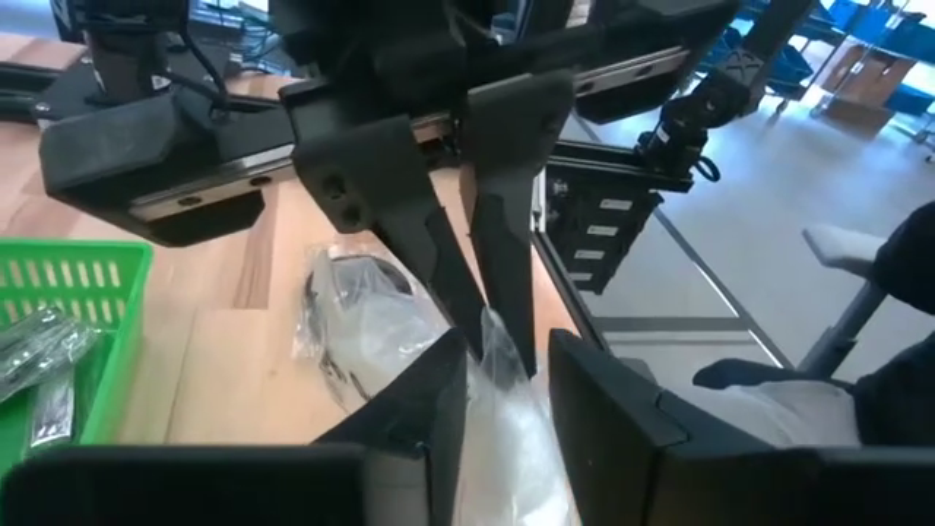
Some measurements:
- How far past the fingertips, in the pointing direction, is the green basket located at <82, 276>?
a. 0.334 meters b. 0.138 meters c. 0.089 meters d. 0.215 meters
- b
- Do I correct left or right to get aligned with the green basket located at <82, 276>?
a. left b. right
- a
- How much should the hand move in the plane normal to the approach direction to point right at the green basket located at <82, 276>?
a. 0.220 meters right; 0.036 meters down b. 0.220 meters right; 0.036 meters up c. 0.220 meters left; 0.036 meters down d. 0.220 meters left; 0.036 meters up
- c
